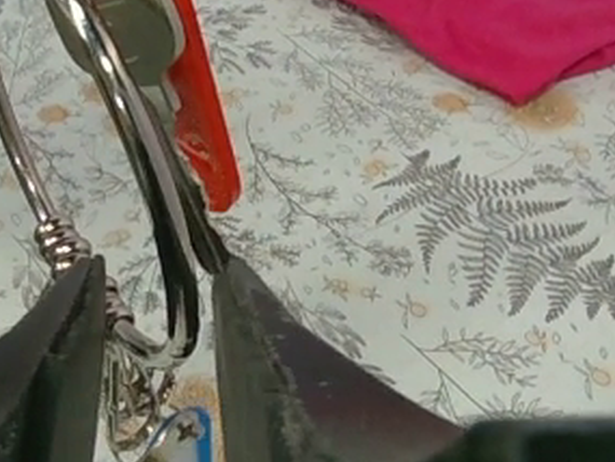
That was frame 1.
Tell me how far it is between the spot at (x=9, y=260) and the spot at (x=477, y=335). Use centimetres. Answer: Taking depth into account, the spot at (x=9, y=260) and the spot at (x=477, y=335) are 26 cm apart.
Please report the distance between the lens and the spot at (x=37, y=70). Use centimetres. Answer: The spot at (x=37, y=70) sits 59 cm from the camera.
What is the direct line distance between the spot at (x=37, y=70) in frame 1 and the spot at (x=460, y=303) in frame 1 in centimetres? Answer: The actual distance between the spot at (x=37, y=70) in frame 1 and the spot at (x=460, y=303) in frame 1 is close to 34 cm.
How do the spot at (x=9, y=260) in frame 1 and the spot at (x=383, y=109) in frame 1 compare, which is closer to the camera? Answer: Of the spot at (x=9, y=260) in frame 1 and the spot at (x=383, y=109) in frame 1, the one in front from the camera's view is the spot at (x=9, y=260) in frame 1.
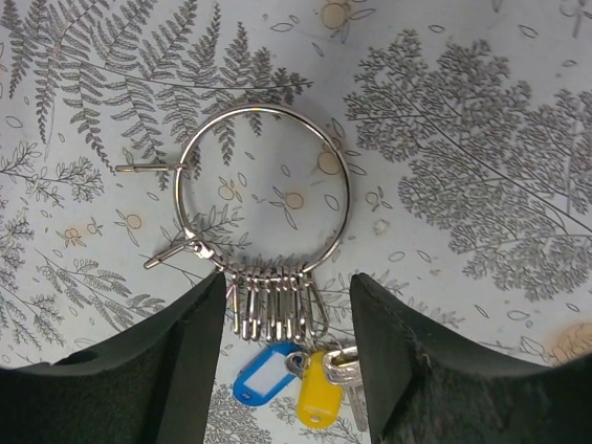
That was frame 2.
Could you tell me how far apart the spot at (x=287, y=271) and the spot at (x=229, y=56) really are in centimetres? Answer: The real-world distance between the spot at (x=287, y=271) and the spot at (x=229, y=56) is approximately 10 cm.
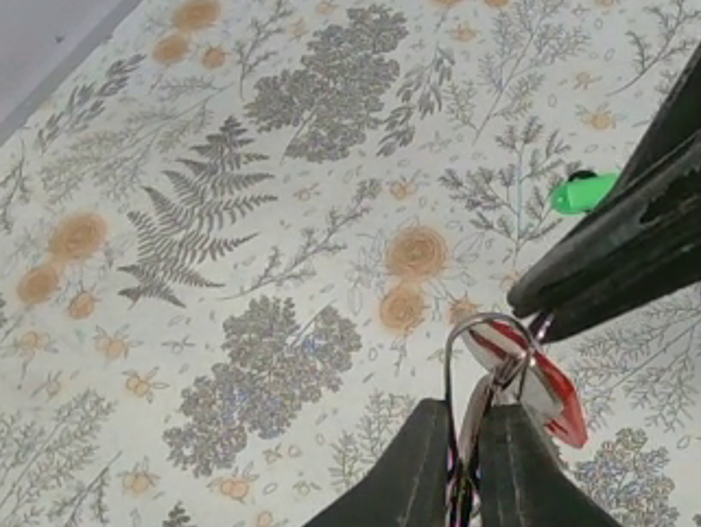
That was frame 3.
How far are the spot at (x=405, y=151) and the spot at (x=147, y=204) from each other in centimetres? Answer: The distance from the spot at (x=405, y=151) to the spot at (x=147, y=204) is 18 cm.
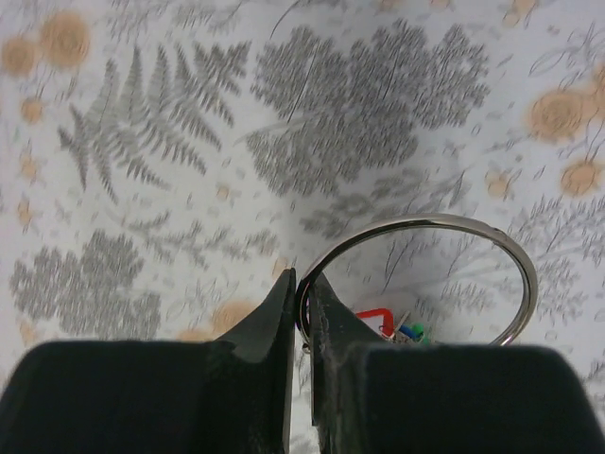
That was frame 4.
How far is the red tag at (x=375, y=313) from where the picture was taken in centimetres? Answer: The distance between the lens and the red tag at (x=375, y=313) is 24 cm.
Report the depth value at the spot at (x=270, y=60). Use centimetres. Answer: The spot at (x=270, y=60) is at a depth of 24 cm.
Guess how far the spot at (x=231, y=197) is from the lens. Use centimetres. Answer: From the look of it, the spot at (x=231, y=197) is 25 cm from the camera.
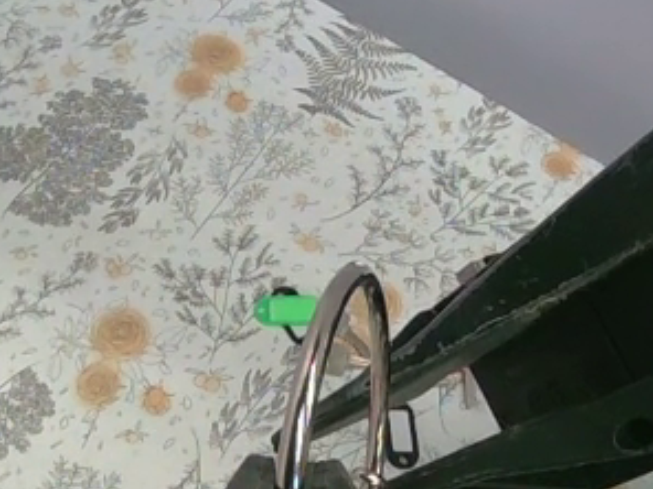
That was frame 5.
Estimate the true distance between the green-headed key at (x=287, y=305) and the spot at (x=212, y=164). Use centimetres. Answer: Between the green-headed key at (x=287, y=305) and the spot at (x=212, y=164), the distance is 14 cm.
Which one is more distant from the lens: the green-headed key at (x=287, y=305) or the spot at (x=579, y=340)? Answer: Comparing the spot at (x=579, y=340) and the green-headed key at (x=287, y=305), the more distant object is the green-headed key at (x=287, y=305).
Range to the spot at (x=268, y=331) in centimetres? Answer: The picture puts the spot at (x=268, y=331) at a depth of 59 cm.
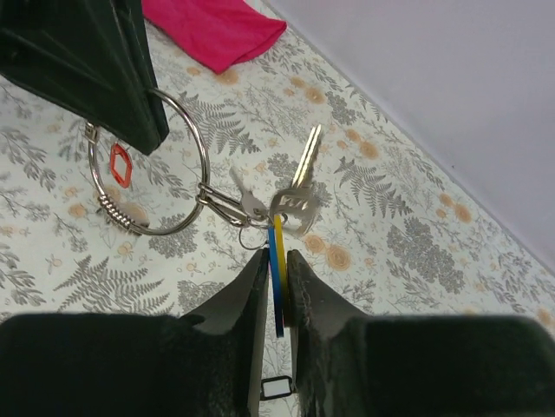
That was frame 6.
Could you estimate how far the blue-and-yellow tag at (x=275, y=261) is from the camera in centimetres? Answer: Measured from the camera, the blue-and-yellow tag at (x=275, y=261) is 13 cm away.
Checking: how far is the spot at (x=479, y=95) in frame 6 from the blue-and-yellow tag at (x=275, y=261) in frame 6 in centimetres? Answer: A straight line from the spot at (x=479, y=95) in frame 6 to the blue-and-yellow tag at (x=275, y=261) in frame 6 would be 62 cm long.
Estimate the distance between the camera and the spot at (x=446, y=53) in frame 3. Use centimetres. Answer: The spot at (x=446, y=53) in frame 3 sits 63 cm from the camera.
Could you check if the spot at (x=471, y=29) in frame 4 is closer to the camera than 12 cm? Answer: No
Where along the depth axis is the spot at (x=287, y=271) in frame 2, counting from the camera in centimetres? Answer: The spot at (x=287, y=271) in frame 2 is at a depth of 20 cm.
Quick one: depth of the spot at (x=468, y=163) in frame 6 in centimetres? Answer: The camera sees the spot at (x=468, y=163) in frame 6 at a depth of 67 cm.
